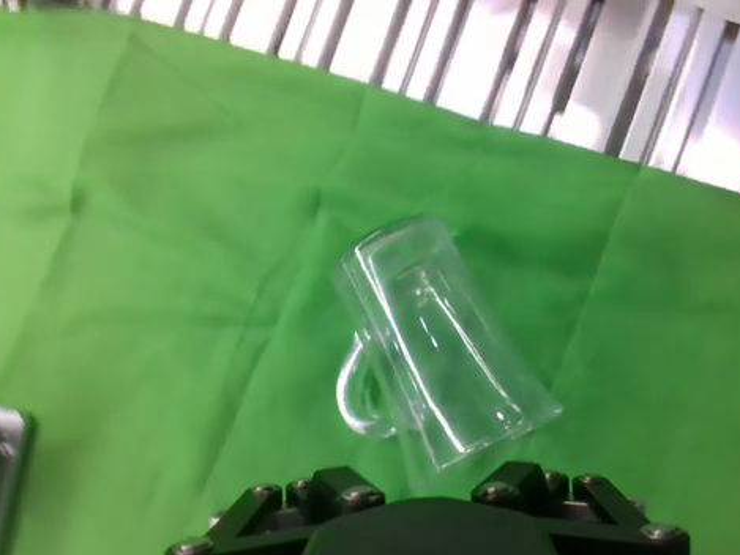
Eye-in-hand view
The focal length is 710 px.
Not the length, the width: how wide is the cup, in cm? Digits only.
10.8
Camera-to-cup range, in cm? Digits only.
41.3
